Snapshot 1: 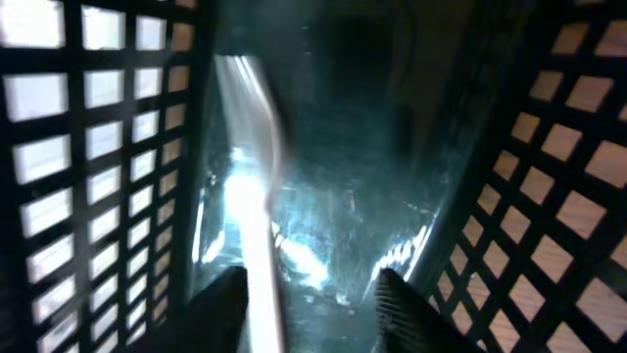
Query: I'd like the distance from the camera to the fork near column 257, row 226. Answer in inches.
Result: It's about 5.7 inches away.
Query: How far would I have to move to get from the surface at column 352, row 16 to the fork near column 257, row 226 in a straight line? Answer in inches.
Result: Straight line: 3.7 inches.
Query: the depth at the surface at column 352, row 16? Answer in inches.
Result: 4.1 inches.
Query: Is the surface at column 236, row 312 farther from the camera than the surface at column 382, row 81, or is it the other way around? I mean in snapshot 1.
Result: The surface at column 382, row 81 is further away.
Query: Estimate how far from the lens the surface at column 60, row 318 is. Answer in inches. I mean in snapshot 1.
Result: Its depth is about 3.3 inches.
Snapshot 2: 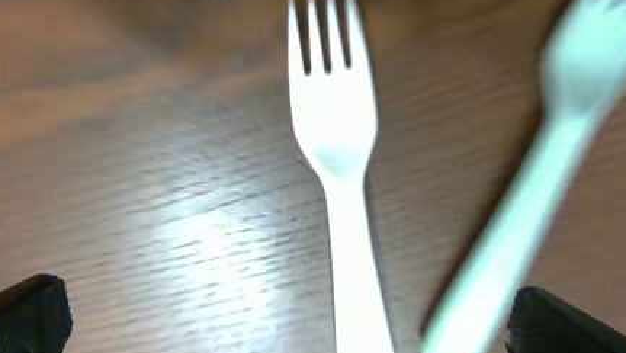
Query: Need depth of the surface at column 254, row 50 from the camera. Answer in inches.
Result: It's 5.6 inches away.
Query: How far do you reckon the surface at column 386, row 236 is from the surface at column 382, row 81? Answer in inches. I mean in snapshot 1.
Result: That's roughly 2.6 inches.
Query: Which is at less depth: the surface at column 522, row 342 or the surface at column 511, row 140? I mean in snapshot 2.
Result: Pretty sure it's the surface at column 522, row 342.
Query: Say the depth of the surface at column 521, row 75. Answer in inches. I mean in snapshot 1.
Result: It's roughly 4.2 inches from the lens.
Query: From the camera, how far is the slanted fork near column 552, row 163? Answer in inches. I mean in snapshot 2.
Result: 5.9 inches or so.
